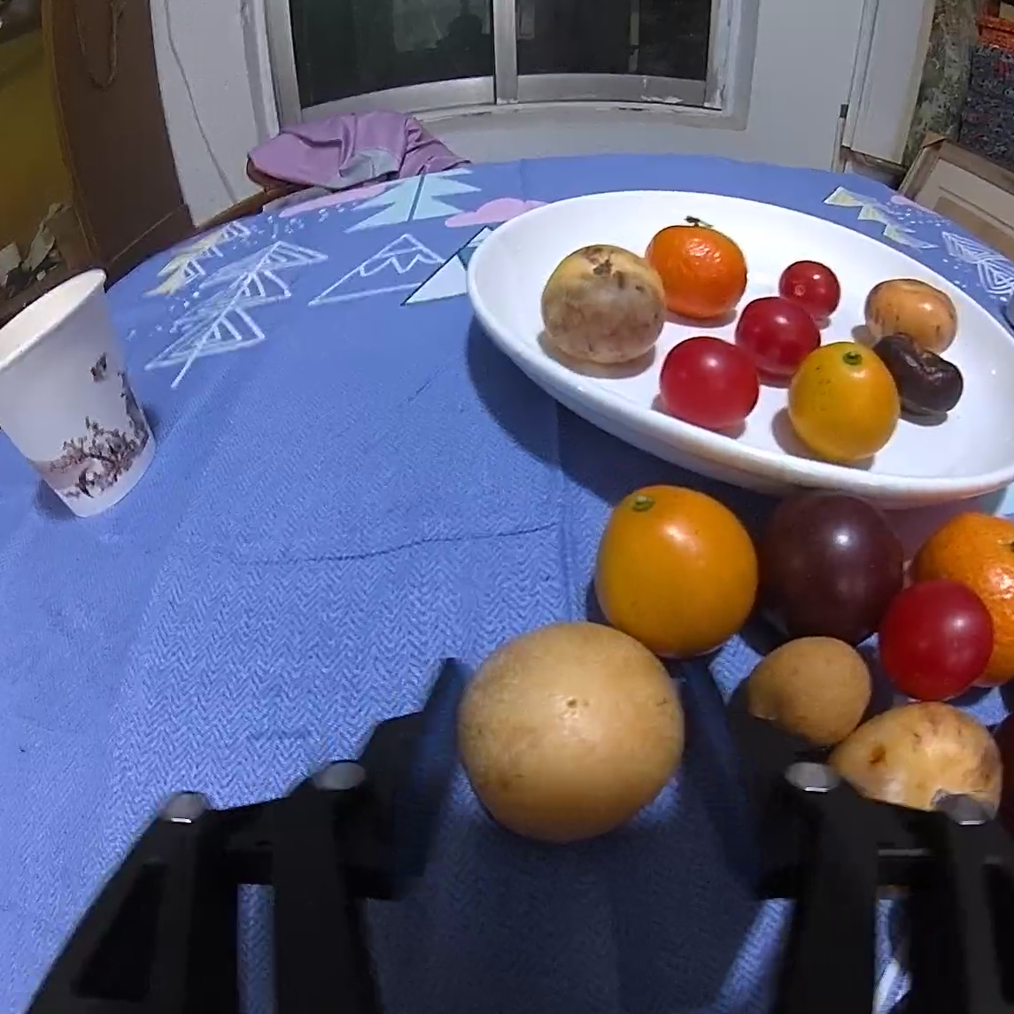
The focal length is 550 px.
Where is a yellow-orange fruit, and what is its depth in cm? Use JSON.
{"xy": [676, 569], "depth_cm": 10.9}
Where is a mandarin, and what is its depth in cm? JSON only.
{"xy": [994, 590], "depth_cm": 10.2}
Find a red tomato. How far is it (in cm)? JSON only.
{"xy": [933, 638], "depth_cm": 9.3}
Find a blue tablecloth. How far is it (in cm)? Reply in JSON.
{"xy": [272, 576], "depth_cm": 14.6}
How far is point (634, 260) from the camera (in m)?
0.177
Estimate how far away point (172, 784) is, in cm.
10.2
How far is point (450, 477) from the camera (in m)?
0.171
